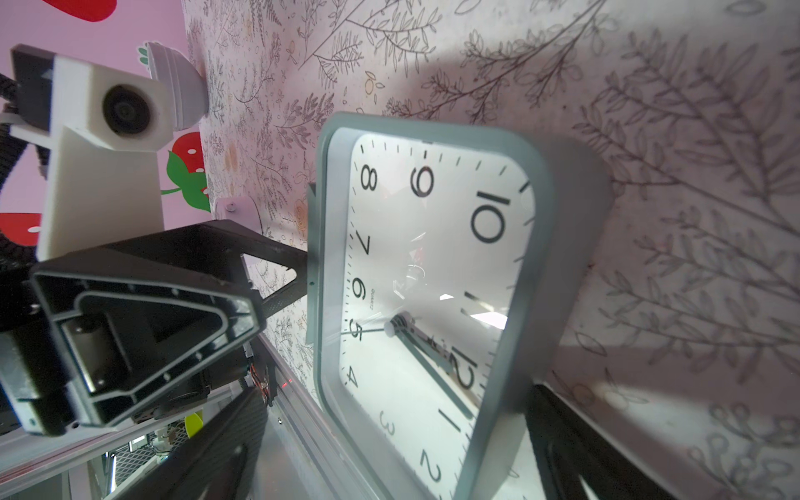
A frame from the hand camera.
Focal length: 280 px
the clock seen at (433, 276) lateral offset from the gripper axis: Right 1.4 cm.
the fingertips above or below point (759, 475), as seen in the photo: Above.
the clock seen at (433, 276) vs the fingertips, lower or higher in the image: Higher.
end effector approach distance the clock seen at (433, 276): 3.1 cm.
